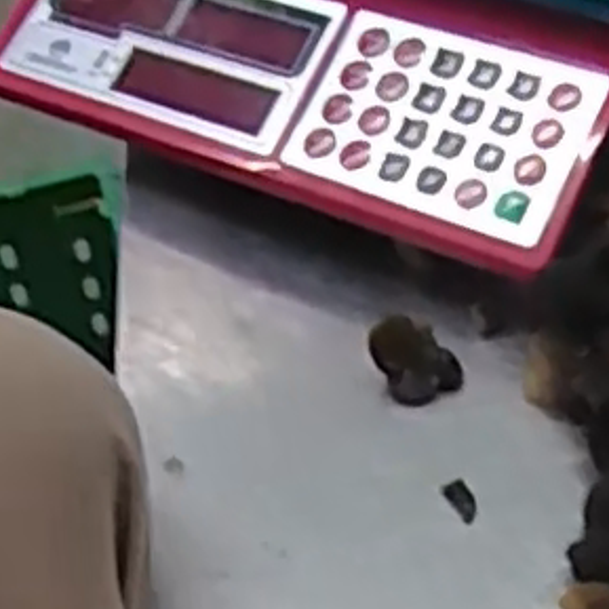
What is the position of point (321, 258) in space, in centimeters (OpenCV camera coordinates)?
(0.7, -1.9, 55.2)

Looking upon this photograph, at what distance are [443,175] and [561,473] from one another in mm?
128

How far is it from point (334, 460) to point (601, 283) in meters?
0.116

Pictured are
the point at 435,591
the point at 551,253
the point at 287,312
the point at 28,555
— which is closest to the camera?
the point at 28,555

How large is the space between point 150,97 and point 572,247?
0.204 meters

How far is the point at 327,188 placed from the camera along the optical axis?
0.534 metres

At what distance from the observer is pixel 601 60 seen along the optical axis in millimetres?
501

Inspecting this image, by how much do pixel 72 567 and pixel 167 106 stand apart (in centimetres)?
25.4

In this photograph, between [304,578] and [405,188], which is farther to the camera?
[405,188]

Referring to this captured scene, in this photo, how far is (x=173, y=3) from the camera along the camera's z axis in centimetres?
60.1

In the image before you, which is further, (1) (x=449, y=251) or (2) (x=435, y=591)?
(1) (x=449, y=251)

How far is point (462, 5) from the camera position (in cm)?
53.1

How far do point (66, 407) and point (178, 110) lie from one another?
0.750ft

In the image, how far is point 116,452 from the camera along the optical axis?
383 millimetres

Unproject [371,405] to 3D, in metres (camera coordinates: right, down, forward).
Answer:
(0.025, 0.038, 0.500)

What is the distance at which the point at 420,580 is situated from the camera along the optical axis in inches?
17.13

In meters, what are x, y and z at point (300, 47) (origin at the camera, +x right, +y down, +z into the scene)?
(-0.002, -0.111, 0.564)

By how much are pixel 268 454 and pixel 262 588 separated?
62 millimetres

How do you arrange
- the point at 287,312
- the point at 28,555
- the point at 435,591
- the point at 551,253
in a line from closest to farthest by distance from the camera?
the point at 28,555
the point at 435,591
the point at 551,253
the point at 287,312

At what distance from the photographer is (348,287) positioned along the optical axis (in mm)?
547

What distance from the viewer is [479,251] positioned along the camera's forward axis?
0.509 m

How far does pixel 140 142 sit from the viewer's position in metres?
0.581

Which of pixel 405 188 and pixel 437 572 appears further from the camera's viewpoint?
pixel 405 188
